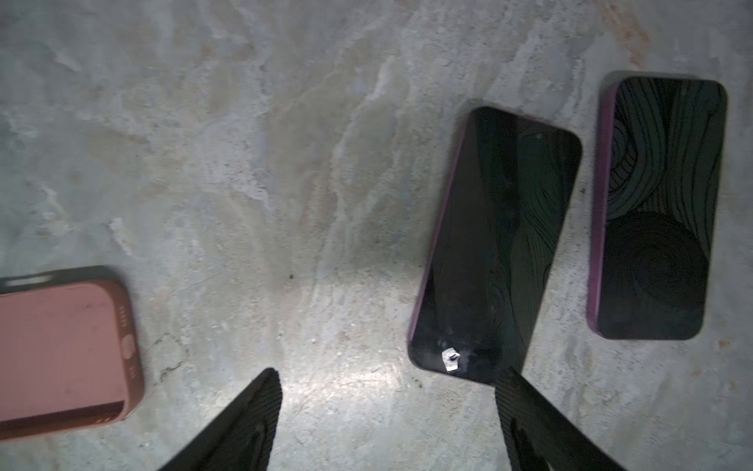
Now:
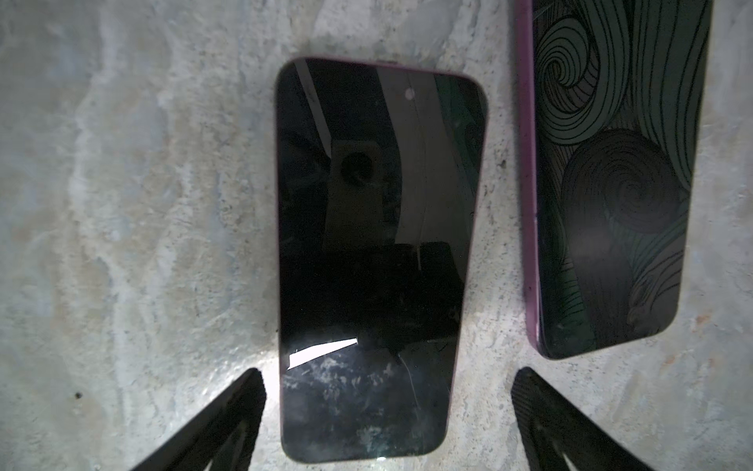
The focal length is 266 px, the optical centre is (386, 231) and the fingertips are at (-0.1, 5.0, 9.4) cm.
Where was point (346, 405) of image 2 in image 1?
[458, 328]
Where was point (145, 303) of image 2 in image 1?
[349, 227]
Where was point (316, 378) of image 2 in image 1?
[444, 301]
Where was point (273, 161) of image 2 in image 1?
[447, 159]
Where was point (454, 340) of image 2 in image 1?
[536, 301]
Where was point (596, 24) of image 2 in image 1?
[636, 129]
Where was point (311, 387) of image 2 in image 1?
[439, 307]
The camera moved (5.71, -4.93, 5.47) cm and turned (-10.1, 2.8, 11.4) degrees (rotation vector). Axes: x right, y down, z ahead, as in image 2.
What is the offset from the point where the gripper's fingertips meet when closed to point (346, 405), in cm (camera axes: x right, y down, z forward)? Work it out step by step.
Match in image 1: (458, 328)
Lens distortion: small
Without the rotation = (458, 328) rotated by (10.1, -2.8, -11.4) degrees = (454, 263)
Disparity in y = 263 - 405 = -142 px
Pixels from centre = 263 - 231 = 32 px
Depth = (focal length * move down - pixels from centre * move ahead) / disparity = (266 * (-4.93) - 32 * 5.47) / (-142) = (-1311.38 - 175.04) / (-142) = -1486.42 / (-142) = 10.5 cm
Right of the camera ~ -1.6 cm
Down from the camera ~ 6.5 cm
From the fingertips = (right, down, depth) - fingertips = (-1.6, 6.5, 10.5) - (-0.1, 5.0, 9.4) = (-1.5, 1.5, 1.1) cm
Would the fingertips close on that exact spot? maybe
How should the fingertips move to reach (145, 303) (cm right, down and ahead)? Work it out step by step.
Match in image 1: (349, 227)
Lens distortion: small
Without the rotation = (349, 227) rotated by (10.1, -2.8, -11.4) degrees = (330, 189)
Disparity in x = 330 - 145 = 185 px
Pixels from centre = 330 - 386 = -56 px
Depth = (focal length * move right - pixels from centre * move ahead) / disparity = (266 * 5.71 - (-56) * 5.47) / 185 = (1518.86 - (-306.32)) / 185 = 1825.18 / 185 = 9.9 cm
Right of the camera ~ -9.0 cm
Down from the camera ~ 2.5 cm
From the fingertips = (right, down, depth) - fingertips = (-9.0, 2.5, 9.9) - (-0.1, 5.0, 9.4) = (-8.9, -2.5, 0.5) cm
Would the fingertips close on that exact spot? no
